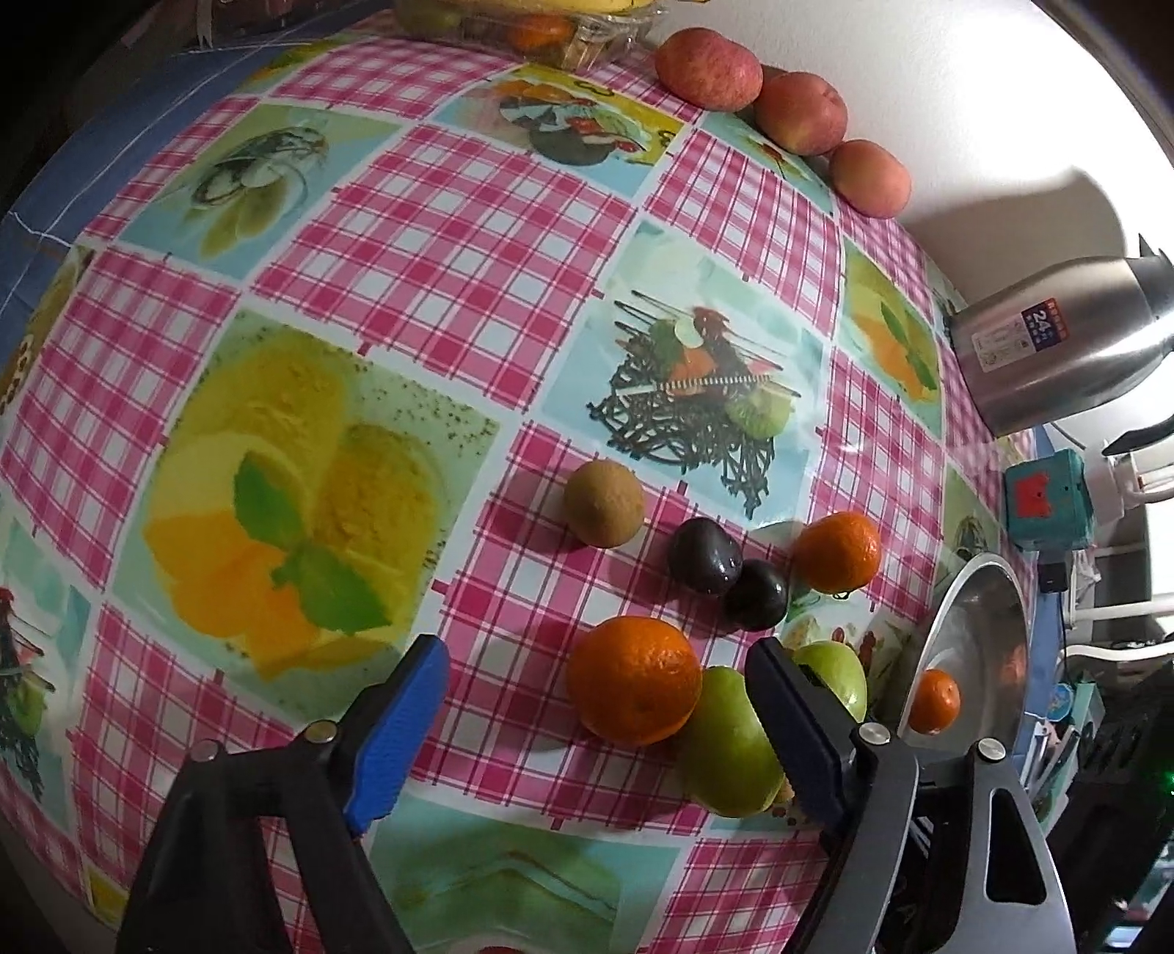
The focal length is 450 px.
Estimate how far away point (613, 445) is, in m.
0.16
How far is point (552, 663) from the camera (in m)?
0.14
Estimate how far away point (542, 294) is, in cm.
15.7
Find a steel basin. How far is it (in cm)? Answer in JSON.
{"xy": [972, 634], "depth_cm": 23.3}
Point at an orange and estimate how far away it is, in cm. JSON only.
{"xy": [633, 674], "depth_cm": 11.5}
